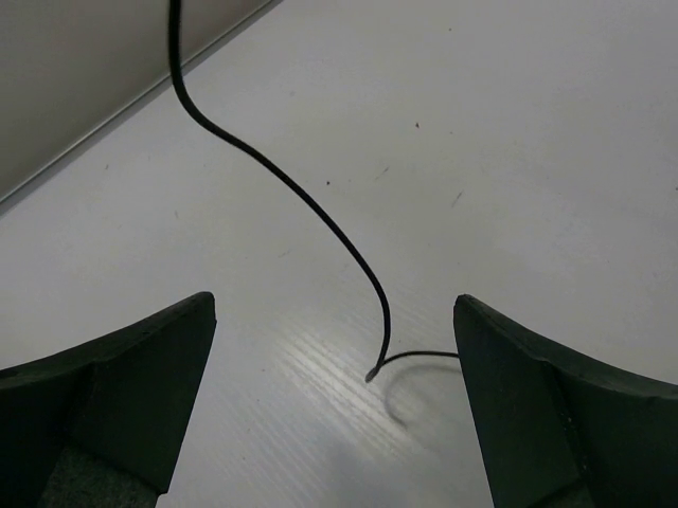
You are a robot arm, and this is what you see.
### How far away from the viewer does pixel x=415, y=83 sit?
38.7 centimetres

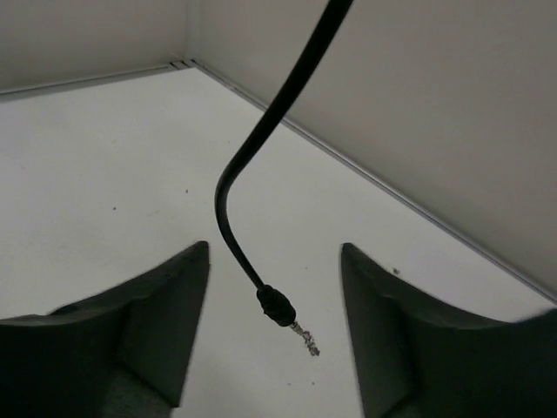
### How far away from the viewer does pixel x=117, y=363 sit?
7.2 centimetres

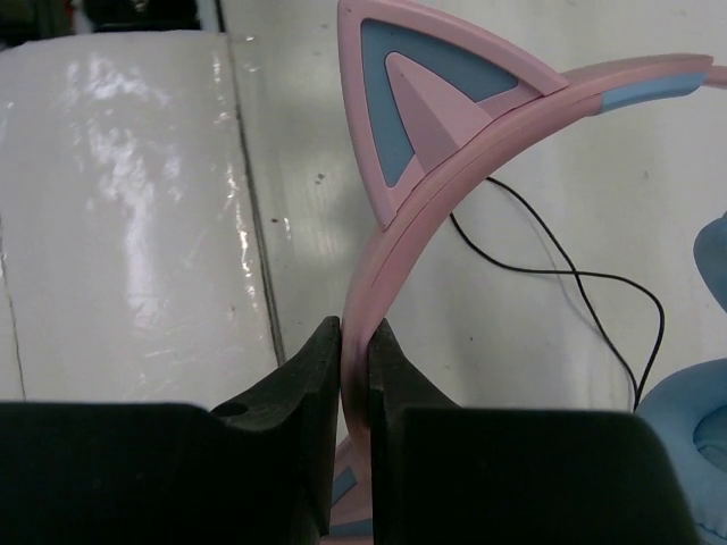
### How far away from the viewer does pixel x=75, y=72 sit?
28.1 centimetres

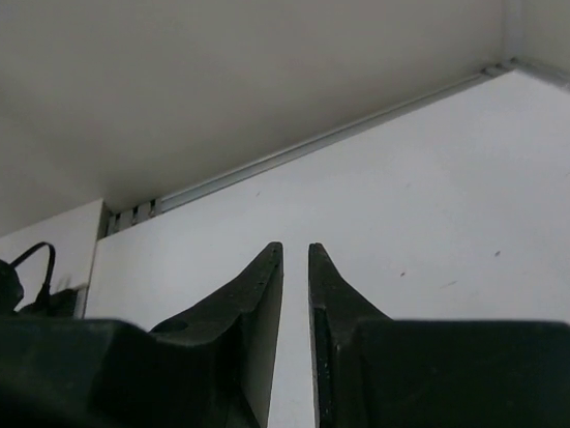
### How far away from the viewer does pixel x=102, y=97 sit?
58.7 centimetres

